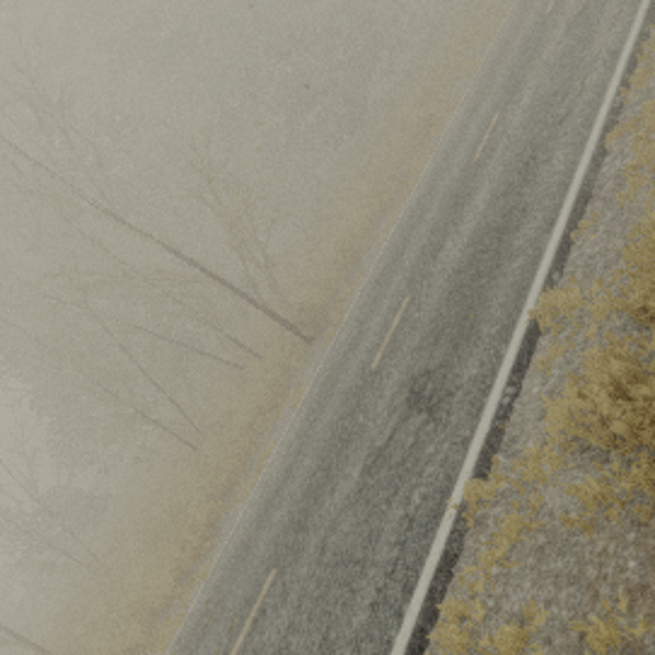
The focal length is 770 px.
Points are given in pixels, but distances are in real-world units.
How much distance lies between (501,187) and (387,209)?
9.02m

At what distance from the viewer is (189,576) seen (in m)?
14.5

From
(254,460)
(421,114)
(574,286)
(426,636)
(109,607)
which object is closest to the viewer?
(426,636)

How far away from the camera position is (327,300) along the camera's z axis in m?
19.5

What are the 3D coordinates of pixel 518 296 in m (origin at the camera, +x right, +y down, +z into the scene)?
(2.21, -0.33, 9.02)

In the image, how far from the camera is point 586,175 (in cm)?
974

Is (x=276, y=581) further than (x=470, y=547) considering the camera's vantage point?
Yes

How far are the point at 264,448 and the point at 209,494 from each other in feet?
7.66

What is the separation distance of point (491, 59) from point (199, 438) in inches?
522

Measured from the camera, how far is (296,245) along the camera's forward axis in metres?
31.4

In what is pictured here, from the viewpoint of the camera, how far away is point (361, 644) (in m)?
6.90

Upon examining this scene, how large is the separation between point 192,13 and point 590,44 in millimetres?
25003

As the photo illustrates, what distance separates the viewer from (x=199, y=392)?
2994 centimetres

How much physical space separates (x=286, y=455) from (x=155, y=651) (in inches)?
165

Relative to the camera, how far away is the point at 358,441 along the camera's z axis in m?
10.3

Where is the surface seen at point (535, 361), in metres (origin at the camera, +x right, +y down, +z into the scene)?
(2.06, 0.36, 7.64)

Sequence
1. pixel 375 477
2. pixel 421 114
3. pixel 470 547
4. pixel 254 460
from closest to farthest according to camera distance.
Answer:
pixel 470 547 → pixel 375 477 → pixel 254 460 → pixel 421 114

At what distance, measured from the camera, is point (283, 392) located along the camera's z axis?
709 inches

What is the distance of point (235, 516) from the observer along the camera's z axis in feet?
48.3

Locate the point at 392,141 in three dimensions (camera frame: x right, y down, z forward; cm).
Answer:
(214, -595, 2600)

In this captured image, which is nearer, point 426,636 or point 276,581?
point 426,636

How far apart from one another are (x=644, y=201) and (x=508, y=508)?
12.2 ft

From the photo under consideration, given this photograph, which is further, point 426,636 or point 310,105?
point 310,105
